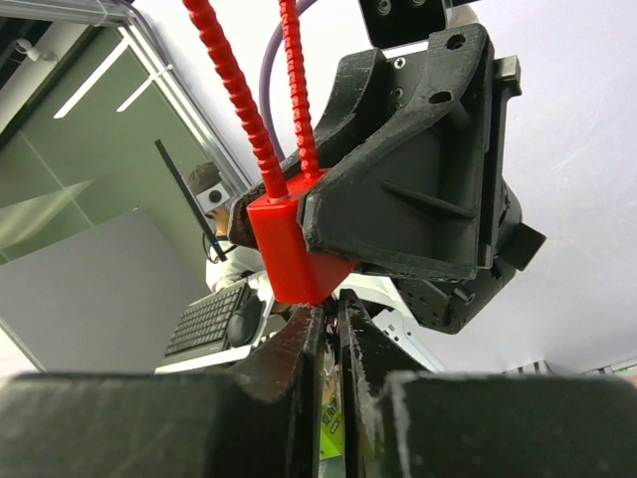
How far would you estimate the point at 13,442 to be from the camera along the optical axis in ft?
0.103

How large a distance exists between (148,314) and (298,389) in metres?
2.526

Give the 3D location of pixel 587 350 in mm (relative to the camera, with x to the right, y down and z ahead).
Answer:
(466, 192, 721)

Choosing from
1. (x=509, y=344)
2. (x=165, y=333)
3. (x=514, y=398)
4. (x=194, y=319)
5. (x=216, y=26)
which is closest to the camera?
(x=514, y=398)

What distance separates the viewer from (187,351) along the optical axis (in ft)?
2.950

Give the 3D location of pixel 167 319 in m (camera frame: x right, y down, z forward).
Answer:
(-0.851, 0.454, 2.456)

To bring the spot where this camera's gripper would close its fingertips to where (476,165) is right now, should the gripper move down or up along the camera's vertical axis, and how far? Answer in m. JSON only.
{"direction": "up", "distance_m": 0.048}

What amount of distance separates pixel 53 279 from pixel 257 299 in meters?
1.748

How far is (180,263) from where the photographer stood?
271.1 centimetres

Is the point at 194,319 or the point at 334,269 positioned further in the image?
the point at 194,319

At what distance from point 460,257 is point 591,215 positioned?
2.002ft

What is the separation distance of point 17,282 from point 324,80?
1924 mm

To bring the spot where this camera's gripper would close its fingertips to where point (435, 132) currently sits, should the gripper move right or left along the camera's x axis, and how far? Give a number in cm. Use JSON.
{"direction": "right", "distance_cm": 4.0}

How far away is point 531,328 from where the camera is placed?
74.3 cm

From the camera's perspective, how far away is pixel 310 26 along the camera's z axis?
26.54 inches

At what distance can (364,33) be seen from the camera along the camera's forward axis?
0.652 metres

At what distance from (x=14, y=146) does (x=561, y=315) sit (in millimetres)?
3457

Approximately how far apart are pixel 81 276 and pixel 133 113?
1045 mm

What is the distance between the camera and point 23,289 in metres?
1.978

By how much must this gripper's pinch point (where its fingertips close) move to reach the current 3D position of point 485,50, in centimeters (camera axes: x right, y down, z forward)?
(6.1, -9.5, 1.9)

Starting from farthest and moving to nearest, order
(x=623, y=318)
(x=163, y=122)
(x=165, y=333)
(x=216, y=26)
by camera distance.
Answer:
(x=163, y=122) → (x=165, y=333) → (x=623, y=318) → (x=216, y=26)

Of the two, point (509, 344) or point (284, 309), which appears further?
point (284, 309)

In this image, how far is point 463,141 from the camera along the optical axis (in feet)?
0.549

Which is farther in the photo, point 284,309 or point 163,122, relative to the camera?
point 163,122

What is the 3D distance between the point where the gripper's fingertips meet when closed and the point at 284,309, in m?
0.753

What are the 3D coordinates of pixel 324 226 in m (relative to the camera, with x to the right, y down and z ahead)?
(0.002, -0.003, 0.112)

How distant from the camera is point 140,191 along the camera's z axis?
9.164 ft
